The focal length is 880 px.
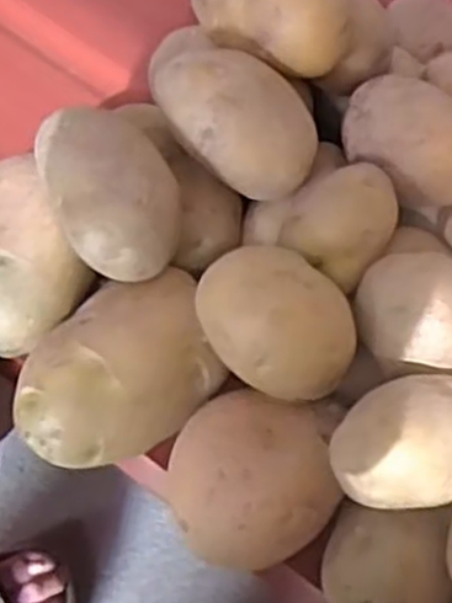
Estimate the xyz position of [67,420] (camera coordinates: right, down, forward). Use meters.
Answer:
(-0.055, 0.041, 0.318)

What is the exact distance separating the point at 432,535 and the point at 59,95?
28.9cm

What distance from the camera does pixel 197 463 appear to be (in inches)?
12.75

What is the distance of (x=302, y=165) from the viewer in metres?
0.370

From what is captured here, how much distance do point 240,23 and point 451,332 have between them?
165 mm

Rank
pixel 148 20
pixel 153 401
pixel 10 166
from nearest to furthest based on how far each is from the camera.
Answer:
1. pixel 153 401
2. pixel 10 166
3. pixel 148 20

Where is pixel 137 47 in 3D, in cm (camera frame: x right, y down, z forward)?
(-5.0, -14.2, 48.0)

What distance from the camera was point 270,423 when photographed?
32.7 cm

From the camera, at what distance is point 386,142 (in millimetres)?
369

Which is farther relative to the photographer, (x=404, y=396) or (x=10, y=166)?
(x=10, y=166)

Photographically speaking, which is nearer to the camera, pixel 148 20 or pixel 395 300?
pixel 395 300

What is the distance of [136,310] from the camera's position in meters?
0.336

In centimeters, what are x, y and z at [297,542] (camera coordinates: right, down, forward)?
(2.5, 8.4, 32.0)

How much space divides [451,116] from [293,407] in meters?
0.140

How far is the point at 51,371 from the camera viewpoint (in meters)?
0.321

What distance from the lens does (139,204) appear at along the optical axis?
32.9 centimetres

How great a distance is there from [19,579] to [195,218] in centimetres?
40.9

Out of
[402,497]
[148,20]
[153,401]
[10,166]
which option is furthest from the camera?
[148,20]

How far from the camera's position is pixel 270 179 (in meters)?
0.363

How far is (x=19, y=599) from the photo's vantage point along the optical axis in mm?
671

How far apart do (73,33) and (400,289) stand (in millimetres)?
256

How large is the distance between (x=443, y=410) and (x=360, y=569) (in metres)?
0.065

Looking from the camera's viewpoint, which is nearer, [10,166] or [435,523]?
[435,523]
